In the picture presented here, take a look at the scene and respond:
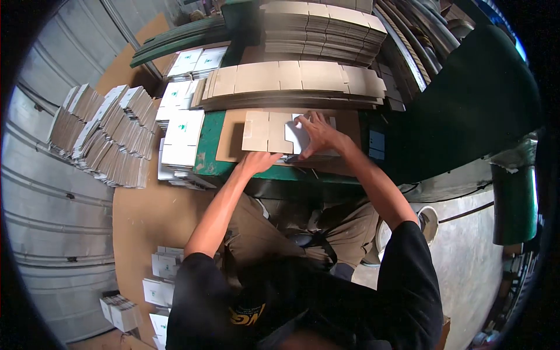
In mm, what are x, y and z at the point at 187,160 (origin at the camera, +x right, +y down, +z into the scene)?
(-320, -47, 587)

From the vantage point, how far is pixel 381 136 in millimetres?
581

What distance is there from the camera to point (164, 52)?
872mm

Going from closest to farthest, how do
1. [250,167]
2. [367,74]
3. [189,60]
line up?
[250,167], [367,74], [189,60]

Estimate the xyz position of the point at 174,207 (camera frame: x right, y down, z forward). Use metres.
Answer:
(-0.743, 0.246, 1.126)

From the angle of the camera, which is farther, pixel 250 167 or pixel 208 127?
pixel 208 127

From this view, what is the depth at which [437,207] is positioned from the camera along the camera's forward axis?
1152 mm

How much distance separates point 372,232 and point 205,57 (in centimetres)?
115.3

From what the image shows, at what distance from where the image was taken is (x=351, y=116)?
0.607 metres

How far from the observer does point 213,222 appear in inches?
14.94

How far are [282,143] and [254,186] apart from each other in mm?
670

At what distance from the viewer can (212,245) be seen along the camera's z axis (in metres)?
0.371

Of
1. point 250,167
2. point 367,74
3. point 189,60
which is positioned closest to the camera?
point 250,167

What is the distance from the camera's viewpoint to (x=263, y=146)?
51.1cm

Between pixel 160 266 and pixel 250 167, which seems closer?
pixel 250 167

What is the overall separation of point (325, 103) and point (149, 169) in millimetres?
1405

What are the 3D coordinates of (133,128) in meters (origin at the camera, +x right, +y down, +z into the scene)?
(-1.136, -0.354, 1.041)

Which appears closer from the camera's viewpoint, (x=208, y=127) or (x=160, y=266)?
(x=208, y=127)

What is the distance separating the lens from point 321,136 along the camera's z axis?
1.481 ft

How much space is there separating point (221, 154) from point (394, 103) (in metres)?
0.697

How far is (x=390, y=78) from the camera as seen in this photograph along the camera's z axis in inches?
22.96

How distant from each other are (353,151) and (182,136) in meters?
0.579

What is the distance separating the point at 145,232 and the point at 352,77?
165.2cm
